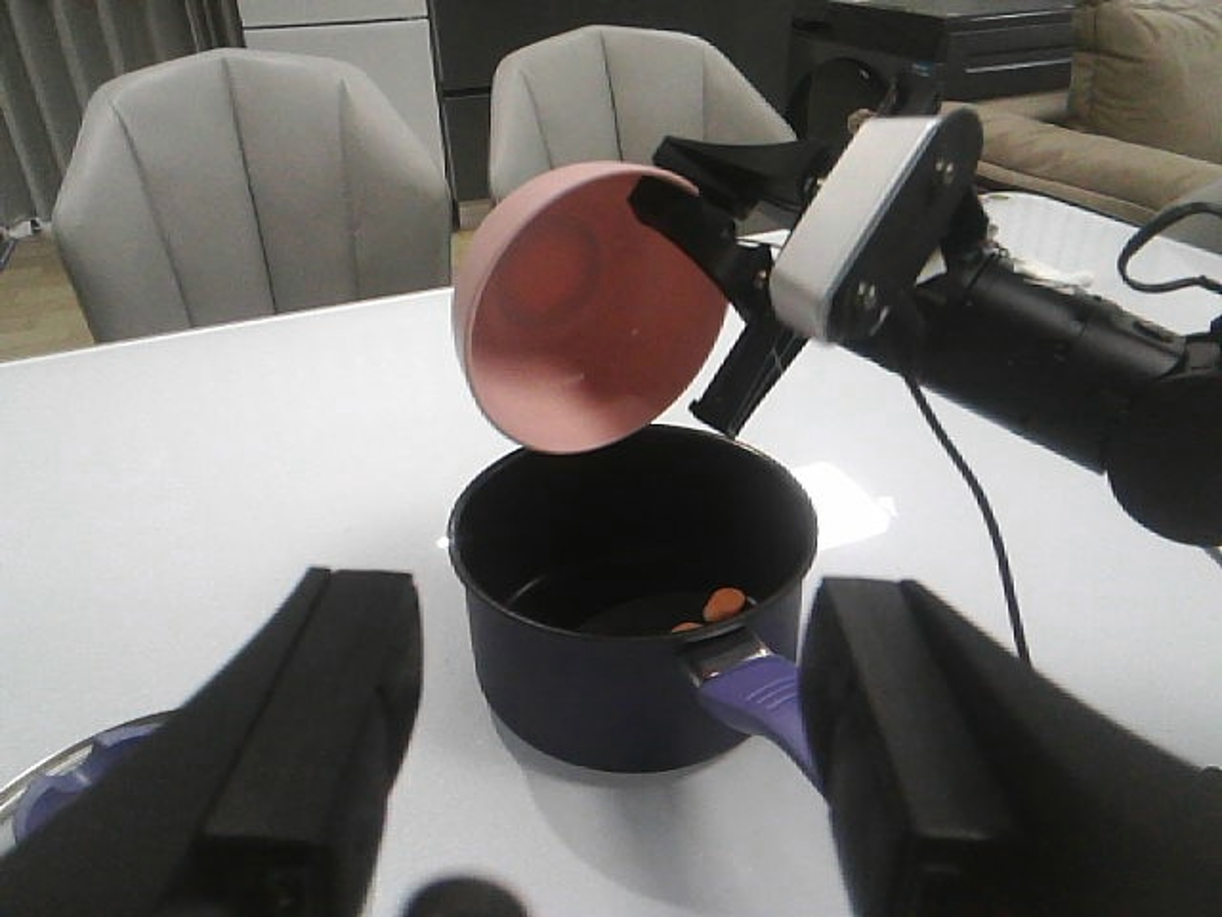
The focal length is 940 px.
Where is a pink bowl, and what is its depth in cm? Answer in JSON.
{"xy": [587, 323], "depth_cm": 43.8}
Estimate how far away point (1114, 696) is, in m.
0.44
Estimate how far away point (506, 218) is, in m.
0.36
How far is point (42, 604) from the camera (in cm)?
53.2
